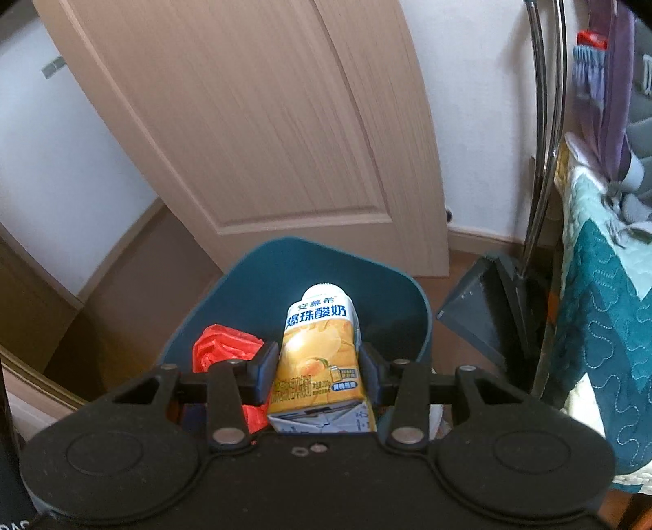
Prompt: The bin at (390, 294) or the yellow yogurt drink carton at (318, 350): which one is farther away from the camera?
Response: The bin

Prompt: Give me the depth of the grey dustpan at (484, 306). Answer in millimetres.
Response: Roughly 622 mm

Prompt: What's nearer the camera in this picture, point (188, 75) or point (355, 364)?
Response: Point (355, 364)

